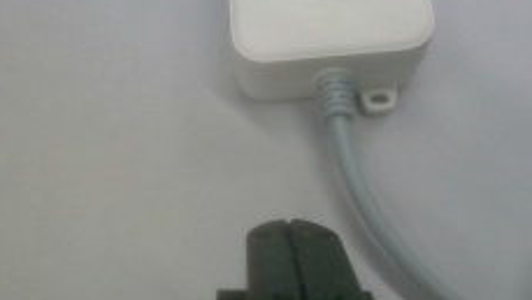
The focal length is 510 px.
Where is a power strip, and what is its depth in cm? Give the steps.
Pixel: (331, 5)
Edges: (233, 31), (430, 31)
Span in the image = 430 - 233 = 197 px
Actual span ~ 6.7 cm
Depth = focal length * actual span / span in the image = 510 * 6.7 / 197 = 17.3 cm
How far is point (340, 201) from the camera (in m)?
0.188
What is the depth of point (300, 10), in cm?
17.5
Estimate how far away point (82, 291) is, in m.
0.185
